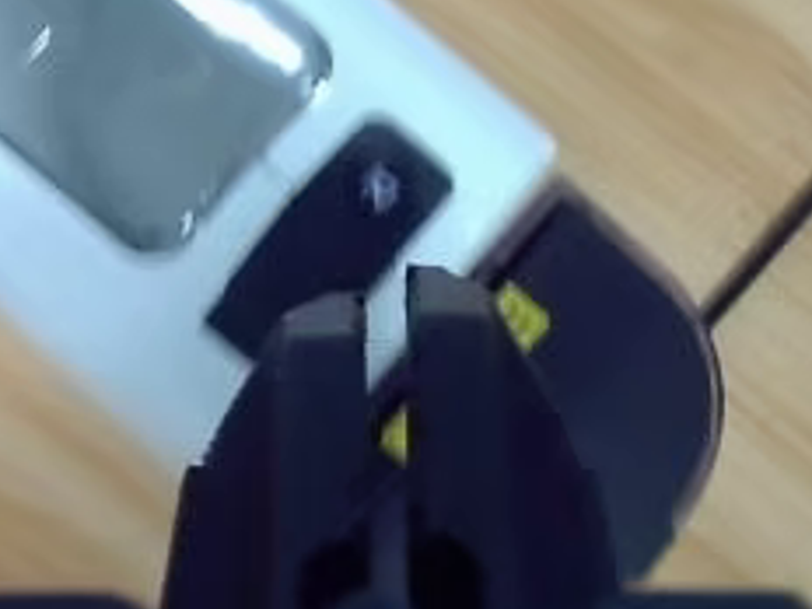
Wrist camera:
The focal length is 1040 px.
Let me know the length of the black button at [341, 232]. 4.6 cm, roughly.
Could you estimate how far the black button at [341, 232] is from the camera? It's 17.5 cm away.
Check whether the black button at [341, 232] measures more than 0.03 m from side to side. nope
